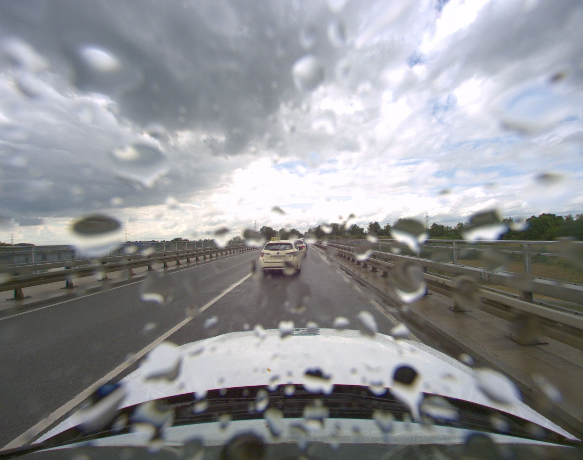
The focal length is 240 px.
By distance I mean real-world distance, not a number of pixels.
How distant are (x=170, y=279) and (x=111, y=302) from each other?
3588 millimetres

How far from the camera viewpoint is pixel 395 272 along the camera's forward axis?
6.74 metres

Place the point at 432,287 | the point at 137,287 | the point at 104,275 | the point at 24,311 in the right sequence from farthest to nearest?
the point at 104,275 → the point at 137,287 → the point at 24,311 → the point at 432,287

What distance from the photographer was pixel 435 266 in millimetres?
5078

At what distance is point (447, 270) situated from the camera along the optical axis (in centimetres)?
467

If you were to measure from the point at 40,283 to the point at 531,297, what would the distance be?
45.1 meters

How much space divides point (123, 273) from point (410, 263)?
11393 mm

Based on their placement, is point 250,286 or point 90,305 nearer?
point 90,305

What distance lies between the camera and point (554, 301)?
2766 cm

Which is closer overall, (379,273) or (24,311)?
(24,311)

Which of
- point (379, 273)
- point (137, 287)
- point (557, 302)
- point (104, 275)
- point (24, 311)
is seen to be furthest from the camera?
point (557, 302)

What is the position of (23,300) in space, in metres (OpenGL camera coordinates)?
(-6.61, -1.75, -6.13)

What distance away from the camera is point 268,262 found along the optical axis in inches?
381

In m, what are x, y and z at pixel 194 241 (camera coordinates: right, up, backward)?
(-9.43, -1.16, -24.09)

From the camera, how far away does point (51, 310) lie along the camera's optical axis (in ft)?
17.7

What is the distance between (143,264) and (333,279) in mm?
8296

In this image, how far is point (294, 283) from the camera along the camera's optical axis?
798 centimetres

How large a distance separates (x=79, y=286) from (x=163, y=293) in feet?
10.3

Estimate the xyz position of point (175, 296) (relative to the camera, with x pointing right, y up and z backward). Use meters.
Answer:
(-3.05, -1.75, -6.47)

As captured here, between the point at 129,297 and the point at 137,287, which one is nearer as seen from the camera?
the point at 129,297

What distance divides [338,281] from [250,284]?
3012 millimetres

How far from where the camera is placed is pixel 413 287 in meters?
6.44

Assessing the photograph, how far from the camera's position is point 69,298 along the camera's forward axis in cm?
659
